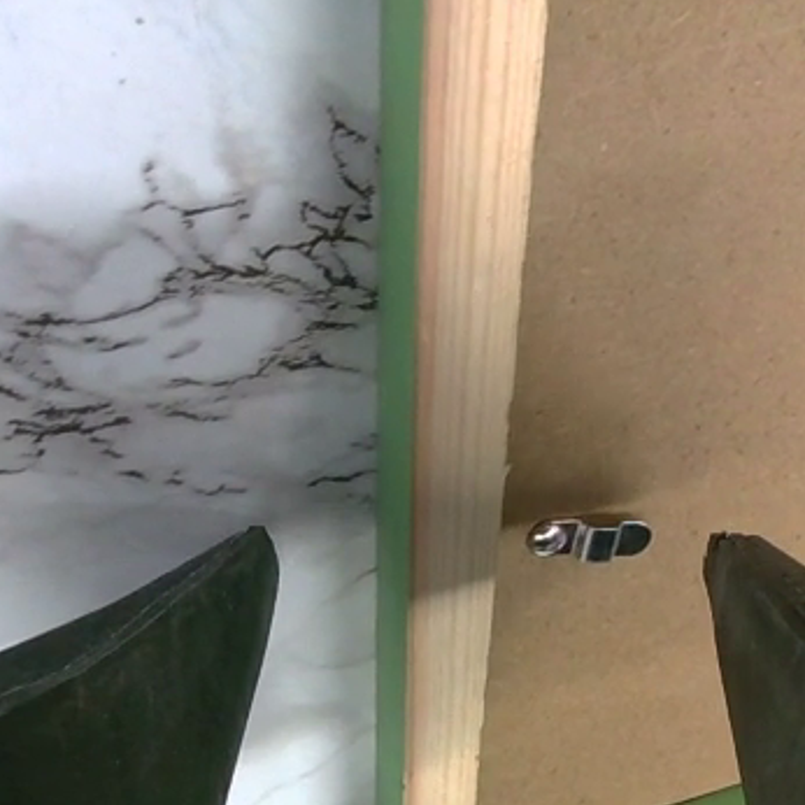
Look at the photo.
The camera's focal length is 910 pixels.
Is the small metal clip located at the right of the gripper, in this picture? Reply YES or NO. -> YES
How far away from the viewer does the small metal clip sit? -> ~16.9cm
